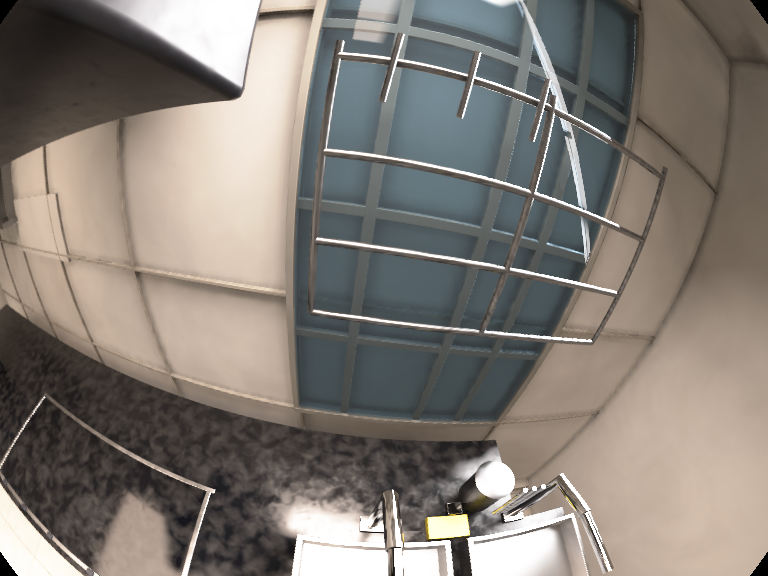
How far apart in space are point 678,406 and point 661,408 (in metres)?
0.093

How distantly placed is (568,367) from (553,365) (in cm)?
8.7

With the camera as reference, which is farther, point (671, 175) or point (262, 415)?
point (262, 415)

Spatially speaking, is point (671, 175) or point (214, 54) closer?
point (214, 54)

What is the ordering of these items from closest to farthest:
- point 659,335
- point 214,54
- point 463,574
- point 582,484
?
1. point 214,54
2. point 463,574
3. point 659,335
4. point 582,484

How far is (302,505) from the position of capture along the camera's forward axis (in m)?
0.590

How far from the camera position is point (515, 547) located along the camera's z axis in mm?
502

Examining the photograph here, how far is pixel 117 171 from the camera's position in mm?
499

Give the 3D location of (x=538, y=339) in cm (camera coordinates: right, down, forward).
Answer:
(40.3, 13.4, 64.9)

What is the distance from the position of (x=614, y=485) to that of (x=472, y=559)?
980mm

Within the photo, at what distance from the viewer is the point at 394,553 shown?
30.9 centimetres

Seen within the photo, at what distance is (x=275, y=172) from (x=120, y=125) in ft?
1.797

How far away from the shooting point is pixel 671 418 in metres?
0.618

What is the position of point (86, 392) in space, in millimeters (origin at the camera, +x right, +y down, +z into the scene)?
(-1181, 415, 601)

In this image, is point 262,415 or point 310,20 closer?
point 310,20

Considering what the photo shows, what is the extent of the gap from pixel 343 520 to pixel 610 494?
1.278 meters

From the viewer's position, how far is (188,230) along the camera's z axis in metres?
0.619

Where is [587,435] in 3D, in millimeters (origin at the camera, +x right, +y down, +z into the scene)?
(1101, 798, 1090)

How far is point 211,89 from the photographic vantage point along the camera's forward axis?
0.585 ft

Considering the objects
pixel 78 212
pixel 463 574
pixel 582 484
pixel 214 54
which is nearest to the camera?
pixel 214 54

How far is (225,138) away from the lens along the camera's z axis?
51.2 cm

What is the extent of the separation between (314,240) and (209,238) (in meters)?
0.348

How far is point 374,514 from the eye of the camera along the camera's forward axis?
1.640ft
